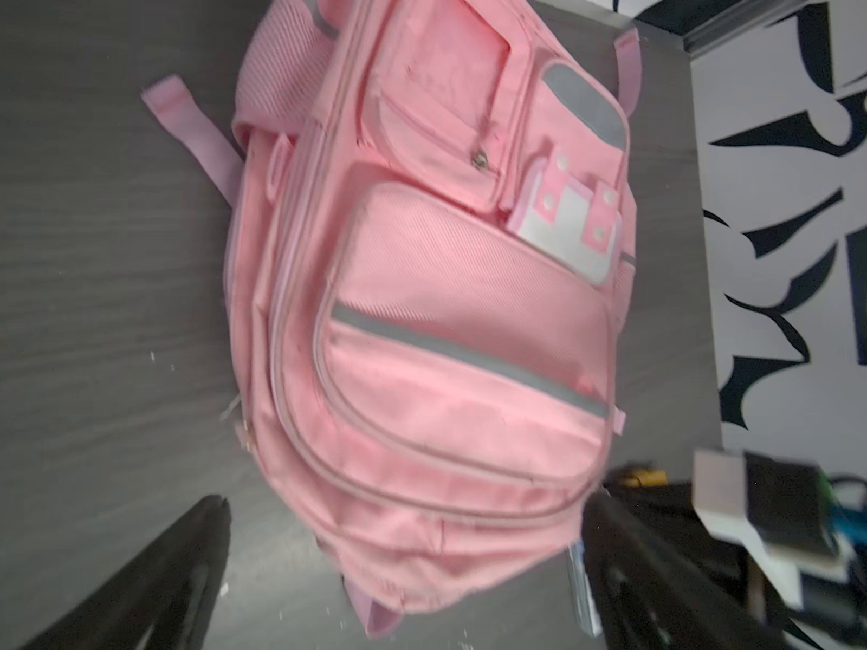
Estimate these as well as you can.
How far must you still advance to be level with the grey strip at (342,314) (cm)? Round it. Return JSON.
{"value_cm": 11}
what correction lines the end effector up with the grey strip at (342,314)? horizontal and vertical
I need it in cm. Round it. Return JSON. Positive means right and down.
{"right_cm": -3, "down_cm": 0}
